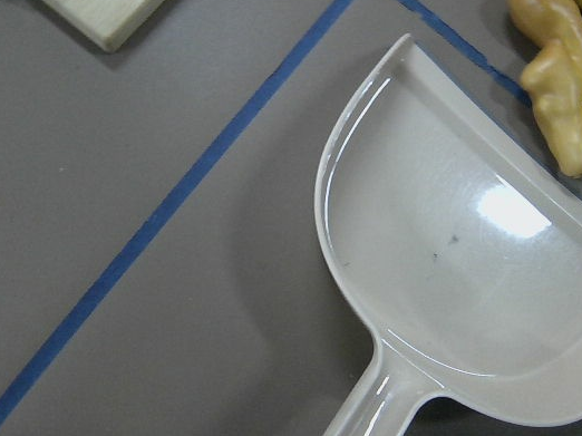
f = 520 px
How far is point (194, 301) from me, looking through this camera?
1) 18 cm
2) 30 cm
2
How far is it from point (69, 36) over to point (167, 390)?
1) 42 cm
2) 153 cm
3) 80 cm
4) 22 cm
4
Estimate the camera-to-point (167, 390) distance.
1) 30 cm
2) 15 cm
1
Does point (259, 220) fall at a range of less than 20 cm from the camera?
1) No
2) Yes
1
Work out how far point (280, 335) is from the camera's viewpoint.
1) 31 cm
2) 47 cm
1
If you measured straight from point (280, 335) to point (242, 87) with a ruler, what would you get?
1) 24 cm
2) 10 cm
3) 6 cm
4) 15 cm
4
